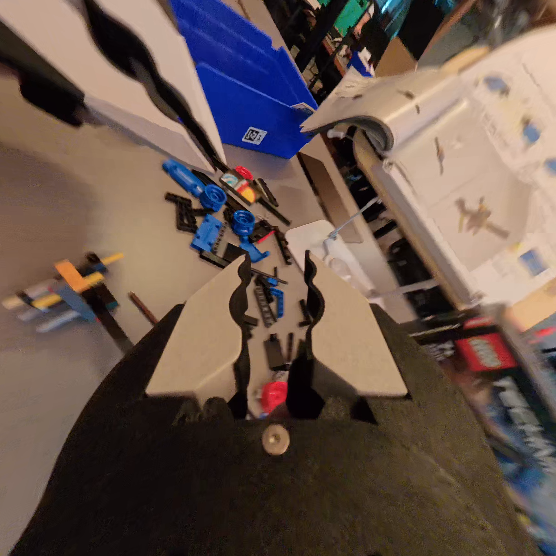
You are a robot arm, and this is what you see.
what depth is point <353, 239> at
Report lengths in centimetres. 53 cm.
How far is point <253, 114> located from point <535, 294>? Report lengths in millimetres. 451 mm.
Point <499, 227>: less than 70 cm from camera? Yep.
